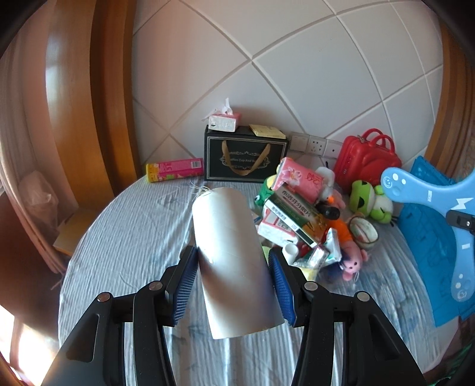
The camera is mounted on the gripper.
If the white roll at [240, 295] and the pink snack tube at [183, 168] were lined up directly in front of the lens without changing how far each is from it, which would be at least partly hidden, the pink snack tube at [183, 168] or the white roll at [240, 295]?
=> The pink snack tube
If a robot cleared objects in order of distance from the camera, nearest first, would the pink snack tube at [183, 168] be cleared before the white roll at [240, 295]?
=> No
